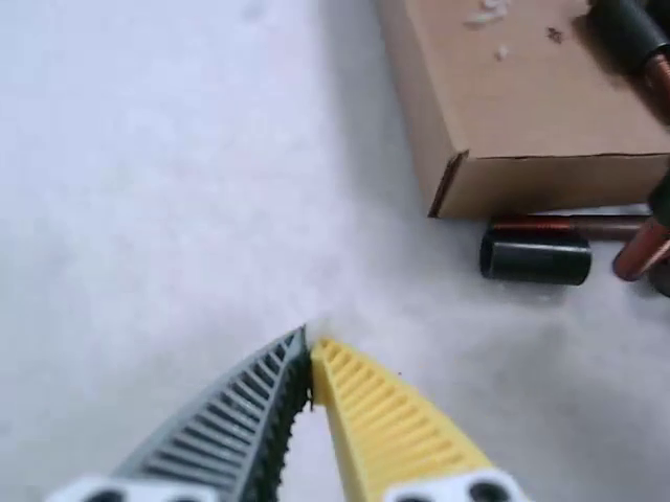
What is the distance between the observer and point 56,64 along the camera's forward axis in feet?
0.858

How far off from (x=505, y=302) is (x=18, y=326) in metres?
0.201

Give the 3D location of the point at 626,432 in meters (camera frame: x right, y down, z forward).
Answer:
(0.101, 0.062, 0.164)

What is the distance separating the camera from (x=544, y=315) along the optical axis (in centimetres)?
18.6

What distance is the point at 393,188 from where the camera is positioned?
0.718 ft

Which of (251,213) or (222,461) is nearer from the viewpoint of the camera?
(222,461)

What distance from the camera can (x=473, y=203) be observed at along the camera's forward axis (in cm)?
19.8

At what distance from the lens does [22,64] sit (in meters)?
0.263

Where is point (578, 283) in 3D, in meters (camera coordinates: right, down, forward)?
(0.095, 0.012, 0.186)

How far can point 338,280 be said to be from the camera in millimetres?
199

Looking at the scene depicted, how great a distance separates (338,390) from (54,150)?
0.208 meters

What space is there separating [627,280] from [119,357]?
20.5cm

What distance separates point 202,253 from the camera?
209 millimetres

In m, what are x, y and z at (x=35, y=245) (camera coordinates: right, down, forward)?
(-0.136, -0.004, 0.215)

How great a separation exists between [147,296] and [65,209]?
6.3cm

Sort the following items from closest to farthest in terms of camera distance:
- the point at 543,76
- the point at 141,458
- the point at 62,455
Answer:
the point at 141,458
the point at 62,455
the point at 543,76

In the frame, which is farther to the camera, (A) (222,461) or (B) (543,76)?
(B) (543,76)

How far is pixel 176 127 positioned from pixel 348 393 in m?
0.185

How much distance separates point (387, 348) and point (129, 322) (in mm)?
107

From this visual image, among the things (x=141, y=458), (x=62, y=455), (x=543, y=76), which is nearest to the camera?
(x=141, y=458)

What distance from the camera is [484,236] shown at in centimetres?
19.5

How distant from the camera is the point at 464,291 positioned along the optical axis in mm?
194

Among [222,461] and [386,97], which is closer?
[222,461]
